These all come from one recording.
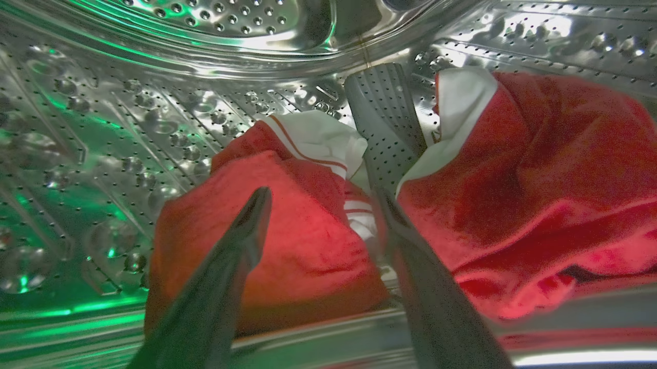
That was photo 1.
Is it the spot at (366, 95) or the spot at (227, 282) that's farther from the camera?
The spot at (366, 95)
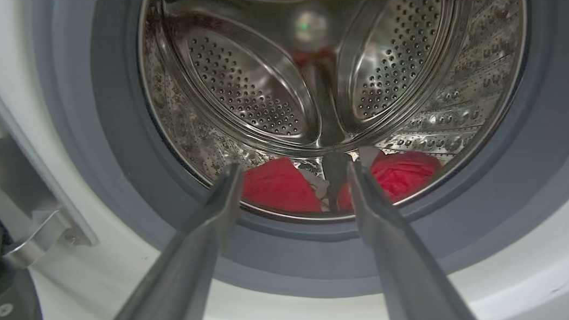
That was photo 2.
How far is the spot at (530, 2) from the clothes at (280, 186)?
32.3 centimeters
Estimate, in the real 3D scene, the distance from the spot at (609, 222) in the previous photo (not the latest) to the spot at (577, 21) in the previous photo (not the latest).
21.5 centimeters
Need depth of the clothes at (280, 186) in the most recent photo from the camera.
39.4 centimeters
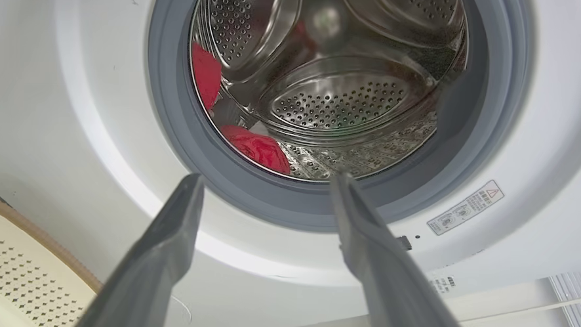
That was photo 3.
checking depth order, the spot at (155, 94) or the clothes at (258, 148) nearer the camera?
The spot at (155, 94)
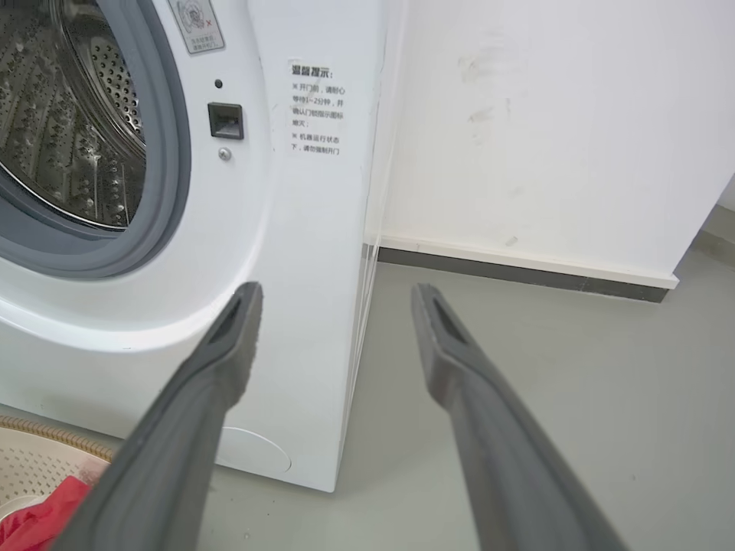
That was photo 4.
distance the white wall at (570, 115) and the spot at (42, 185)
92.0 centimeters
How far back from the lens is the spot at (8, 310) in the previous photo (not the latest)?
40.1 centimeters
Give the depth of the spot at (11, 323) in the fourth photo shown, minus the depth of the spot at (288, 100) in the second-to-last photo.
-35.8 centimeters
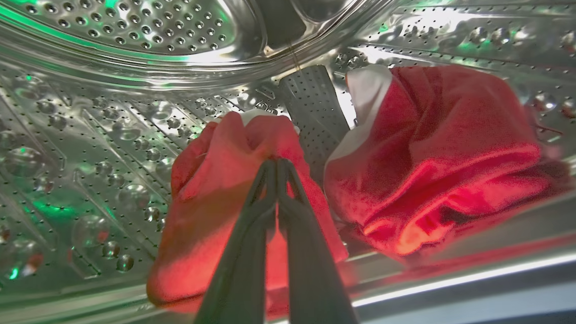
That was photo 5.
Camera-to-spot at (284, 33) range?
32.8 centimeters
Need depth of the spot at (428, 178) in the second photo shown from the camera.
30.7 centimeters
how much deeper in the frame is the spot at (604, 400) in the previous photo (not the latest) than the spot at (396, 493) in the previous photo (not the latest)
16.9 centimeters
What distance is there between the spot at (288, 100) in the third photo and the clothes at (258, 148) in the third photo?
27.9 centimeters
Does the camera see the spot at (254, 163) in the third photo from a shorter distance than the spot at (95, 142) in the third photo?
Nope
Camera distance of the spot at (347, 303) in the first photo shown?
13.6 centimeters
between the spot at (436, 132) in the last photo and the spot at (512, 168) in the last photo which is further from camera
The spot at (436, 132) in the last photo
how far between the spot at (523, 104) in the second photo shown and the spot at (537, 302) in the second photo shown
18.5 centimeters
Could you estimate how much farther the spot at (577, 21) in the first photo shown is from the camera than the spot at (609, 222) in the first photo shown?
10.8 centimeters
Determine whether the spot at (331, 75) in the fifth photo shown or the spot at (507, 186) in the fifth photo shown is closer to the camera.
The spot at (507, 186) in the fifth photo shown
